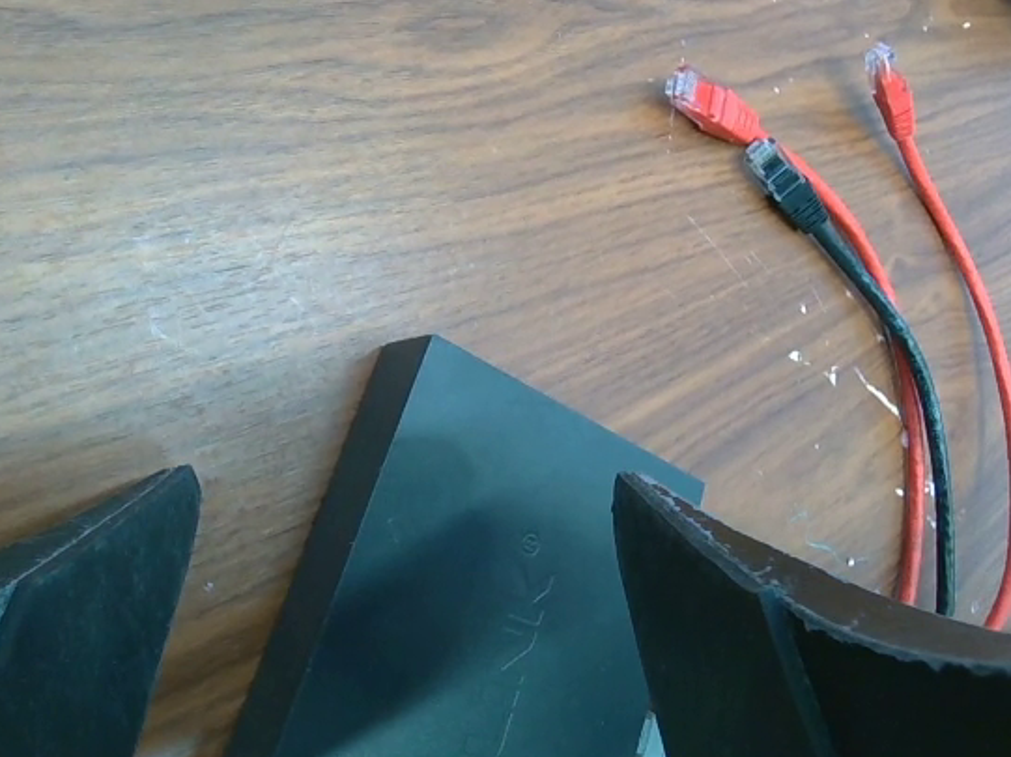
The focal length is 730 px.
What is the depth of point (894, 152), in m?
0.323
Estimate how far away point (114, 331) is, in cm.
15.7
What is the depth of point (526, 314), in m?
0.213
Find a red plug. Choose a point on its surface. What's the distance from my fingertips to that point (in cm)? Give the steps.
Where the fingertips would meet: at (403, 489), depth ≈ 14.8 cm
Red plug: at (707, 101), depth ≈ 24.5 cm
Forward = object depth - fingertip depth = 24.5 - 14.8 = 9.7 cm
Right of the fingertips ≈ 9.7 cm
Down from the fingertips ≈ -11.5 cm
Straight-line distance = sqrt(forward^2 + right^2 + down^2) = sqrt(9.7^2 + 9.7^2 + (-11.5)^2) = 17.9 cm
